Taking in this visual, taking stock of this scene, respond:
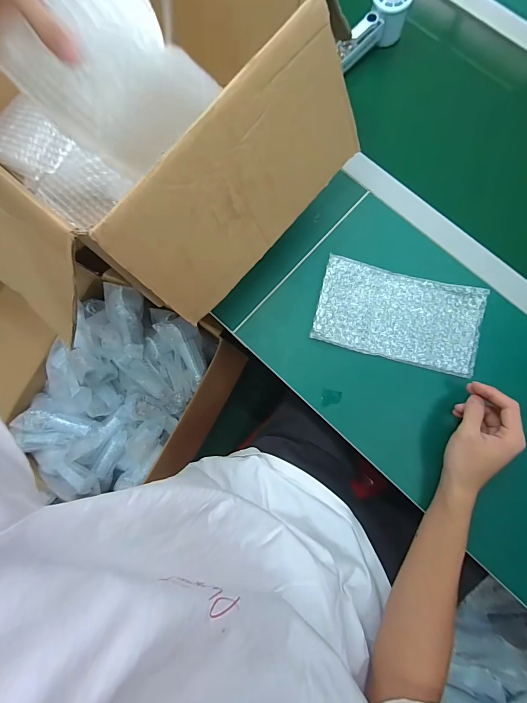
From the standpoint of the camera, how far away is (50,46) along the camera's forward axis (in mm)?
293

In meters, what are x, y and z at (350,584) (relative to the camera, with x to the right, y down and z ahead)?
(0.115, 0.308, 0.448)

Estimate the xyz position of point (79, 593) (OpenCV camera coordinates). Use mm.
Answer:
(-97, 127, 178)

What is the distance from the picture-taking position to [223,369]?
861mm

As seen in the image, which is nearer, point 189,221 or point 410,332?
point 189,221

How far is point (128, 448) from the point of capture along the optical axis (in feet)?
2.62

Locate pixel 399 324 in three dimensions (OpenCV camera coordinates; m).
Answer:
(0.192, -0.039, 0.478)

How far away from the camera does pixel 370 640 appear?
0.43 meters

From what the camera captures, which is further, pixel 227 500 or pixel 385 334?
pixel 385 334

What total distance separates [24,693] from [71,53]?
1.439 feet

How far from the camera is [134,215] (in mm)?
305

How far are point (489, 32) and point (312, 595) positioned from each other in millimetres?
916

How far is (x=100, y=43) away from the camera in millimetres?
296

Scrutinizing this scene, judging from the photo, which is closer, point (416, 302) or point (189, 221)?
point (189, 221)

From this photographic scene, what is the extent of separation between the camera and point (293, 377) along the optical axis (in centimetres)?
47.5

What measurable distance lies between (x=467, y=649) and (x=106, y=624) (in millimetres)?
882

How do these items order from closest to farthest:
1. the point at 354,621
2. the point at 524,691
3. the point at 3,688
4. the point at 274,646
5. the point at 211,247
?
the point at 3,688 → the point at 274,646 → the point at 211,247 → the point at 354,621 → the point at 524,691

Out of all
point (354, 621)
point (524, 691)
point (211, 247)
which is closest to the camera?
point (211, 247)

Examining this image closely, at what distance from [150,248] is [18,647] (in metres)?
0.29

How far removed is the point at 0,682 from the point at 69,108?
1.424 feet

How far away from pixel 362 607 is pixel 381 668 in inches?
2.42

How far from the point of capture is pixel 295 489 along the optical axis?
47.9cm

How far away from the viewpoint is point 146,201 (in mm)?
306
